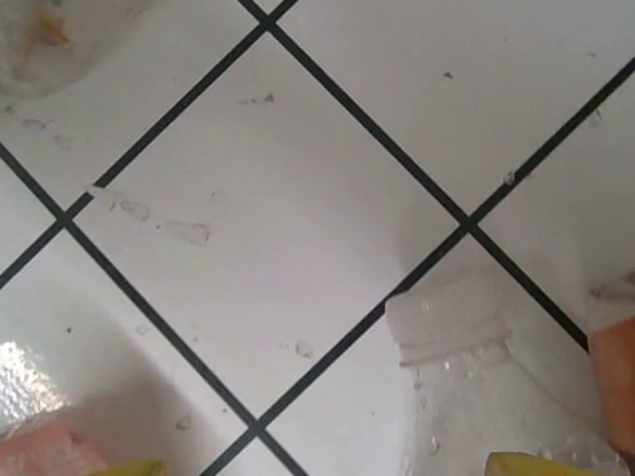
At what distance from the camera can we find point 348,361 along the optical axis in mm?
214

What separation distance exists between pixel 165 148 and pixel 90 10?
0.06m

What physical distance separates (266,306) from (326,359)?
0.03 meters

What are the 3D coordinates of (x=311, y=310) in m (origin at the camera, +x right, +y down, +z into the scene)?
(-0.002, 0.025, 0.216)

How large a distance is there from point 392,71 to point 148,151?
0.294 ft

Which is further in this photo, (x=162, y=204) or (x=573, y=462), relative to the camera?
(x=162, y=204)

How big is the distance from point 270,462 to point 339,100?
0.416 ft

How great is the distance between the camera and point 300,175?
22.0 centimetres

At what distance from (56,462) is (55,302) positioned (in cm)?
6.6

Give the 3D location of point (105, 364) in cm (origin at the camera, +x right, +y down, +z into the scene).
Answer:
(-7.4, 4.4, 21.8)

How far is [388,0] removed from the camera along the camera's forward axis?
223mm

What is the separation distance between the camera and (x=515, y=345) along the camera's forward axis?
0.21m

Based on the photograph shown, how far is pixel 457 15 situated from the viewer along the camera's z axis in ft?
0.73

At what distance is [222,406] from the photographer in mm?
215

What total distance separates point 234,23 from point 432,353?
13.4cm

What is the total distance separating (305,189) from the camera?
22.0cm

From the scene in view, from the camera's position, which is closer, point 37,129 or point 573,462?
point 573,462

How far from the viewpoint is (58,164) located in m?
0.23

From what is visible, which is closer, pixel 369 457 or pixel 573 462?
pixel 573 462

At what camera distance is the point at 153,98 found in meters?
0.23

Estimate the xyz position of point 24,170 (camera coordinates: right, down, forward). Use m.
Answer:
(-0.105, -0.024, 0.225)
